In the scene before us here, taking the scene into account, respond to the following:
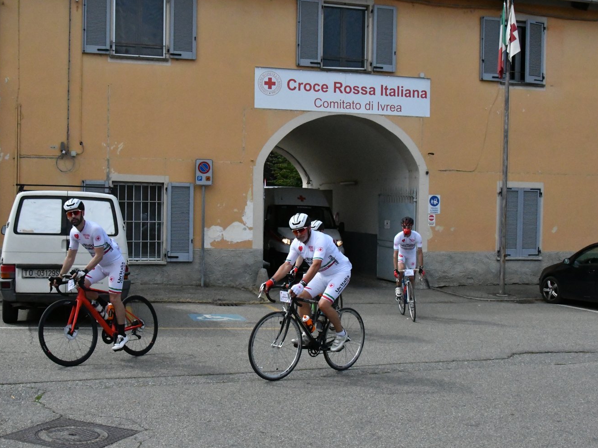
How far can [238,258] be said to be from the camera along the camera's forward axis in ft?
54.5

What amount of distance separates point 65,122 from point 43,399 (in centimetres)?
1030

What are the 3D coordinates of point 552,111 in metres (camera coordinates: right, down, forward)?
(6.33, -2.81, 18.68)

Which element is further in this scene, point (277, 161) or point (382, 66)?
point (277, 161)

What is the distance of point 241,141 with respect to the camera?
1661cm

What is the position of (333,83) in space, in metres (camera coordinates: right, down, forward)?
(0.79, -3.25, 17.12)

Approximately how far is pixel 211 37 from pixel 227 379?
1076cm

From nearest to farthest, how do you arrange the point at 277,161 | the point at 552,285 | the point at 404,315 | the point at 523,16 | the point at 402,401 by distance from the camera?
the point at 402,401, the point at 404,315, the point at 552,285, the point at 523,16, the point at 277,161

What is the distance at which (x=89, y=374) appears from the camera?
7.32 meters

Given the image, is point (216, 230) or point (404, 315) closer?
point (404, 315)

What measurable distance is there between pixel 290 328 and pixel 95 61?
10.4m

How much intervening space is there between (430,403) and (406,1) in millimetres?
13121

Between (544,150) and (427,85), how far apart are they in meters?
3.49

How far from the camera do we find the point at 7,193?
15258 millimetres

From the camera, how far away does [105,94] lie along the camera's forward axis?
15.8 m

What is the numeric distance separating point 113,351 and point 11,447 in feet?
10.3

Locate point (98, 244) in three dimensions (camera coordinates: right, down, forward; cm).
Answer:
(-214, 22, 782)

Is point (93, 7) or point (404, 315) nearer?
point (404, 315)

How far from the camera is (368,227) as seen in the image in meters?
20.7

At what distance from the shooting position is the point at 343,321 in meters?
8.02

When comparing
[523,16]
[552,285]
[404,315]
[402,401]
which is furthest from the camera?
[523,16]

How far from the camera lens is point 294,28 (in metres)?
16.9

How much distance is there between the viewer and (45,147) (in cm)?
1542
